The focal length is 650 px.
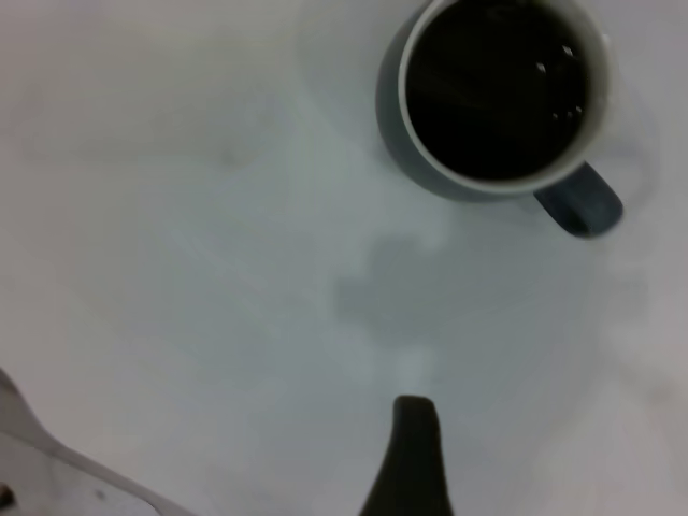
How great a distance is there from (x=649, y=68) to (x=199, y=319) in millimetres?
270

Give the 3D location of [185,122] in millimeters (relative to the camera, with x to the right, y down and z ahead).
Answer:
(-80, -74, 342)

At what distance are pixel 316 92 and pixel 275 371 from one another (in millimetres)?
150

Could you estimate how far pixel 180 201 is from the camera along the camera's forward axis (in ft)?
1.137

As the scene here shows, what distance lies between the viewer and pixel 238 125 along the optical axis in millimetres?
343

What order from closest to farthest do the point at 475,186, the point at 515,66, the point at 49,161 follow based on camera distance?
1. the point at 475,186
2. the point at 515,66
3. the point at 49,161

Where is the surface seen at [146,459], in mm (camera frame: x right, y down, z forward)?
(-105, 108, 361)

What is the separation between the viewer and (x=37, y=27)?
33.8 cm

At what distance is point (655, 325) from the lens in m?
0.355

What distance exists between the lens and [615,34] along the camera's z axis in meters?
0.339

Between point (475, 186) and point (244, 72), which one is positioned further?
point (244, 72)

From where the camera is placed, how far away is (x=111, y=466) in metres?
0.361

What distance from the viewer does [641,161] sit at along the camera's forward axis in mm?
346

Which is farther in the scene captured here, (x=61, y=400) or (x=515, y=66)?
(x=61, y=400)

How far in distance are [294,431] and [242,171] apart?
14.5 centimetres

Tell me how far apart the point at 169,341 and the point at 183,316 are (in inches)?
0.61

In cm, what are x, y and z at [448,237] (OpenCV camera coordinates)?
(5.9, -1.4, 34.9)

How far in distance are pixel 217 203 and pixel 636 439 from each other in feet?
0.859

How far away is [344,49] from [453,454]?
8.87 inches

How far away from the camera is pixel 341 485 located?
1.197 feet

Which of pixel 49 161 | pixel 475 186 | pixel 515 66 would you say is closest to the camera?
pixel 475 186

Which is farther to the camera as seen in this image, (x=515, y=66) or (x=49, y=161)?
(x=49, y=161)

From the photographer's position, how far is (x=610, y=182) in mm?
347
